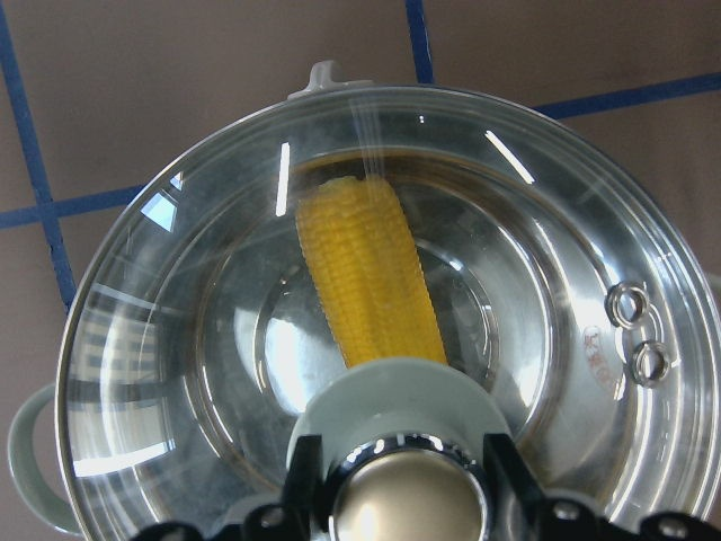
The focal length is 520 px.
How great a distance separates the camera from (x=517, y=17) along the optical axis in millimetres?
305

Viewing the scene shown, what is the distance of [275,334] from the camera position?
29.2cm

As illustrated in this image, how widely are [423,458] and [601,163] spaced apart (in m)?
0.127

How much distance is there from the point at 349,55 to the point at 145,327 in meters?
0.195

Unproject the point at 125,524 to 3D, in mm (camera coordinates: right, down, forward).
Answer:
(-95, 101, 204)

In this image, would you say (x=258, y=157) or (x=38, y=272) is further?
(x=38, y=272)

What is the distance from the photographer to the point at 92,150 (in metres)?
0.312

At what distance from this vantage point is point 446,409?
154 millimetres

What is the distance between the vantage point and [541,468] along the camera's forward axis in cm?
25.8

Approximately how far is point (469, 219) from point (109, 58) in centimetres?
22.9

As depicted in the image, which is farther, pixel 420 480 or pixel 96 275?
pixel 96 275

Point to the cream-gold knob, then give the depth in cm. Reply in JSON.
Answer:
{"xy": [410, 496], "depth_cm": 13.2}

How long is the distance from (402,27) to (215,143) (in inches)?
6.72

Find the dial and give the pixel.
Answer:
(327,76)

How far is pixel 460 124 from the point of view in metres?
0.196

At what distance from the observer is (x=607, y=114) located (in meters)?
0.314

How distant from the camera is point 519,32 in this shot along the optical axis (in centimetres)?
30.7

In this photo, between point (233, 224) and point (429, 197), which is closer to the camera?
point (233, 224)

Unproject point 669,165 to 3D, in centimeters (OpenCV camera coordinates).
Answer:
(18.6, -6.3, 31.9)
